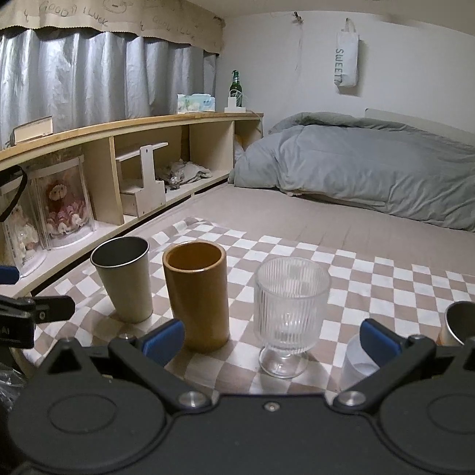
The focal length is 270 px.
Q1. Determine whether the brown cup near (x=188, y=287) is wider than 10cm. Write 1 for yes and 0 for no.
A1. 0

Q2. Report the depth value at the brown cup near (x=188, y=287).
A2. The brown cup near (x=188, y=287) sits 26.5cm from the camera.

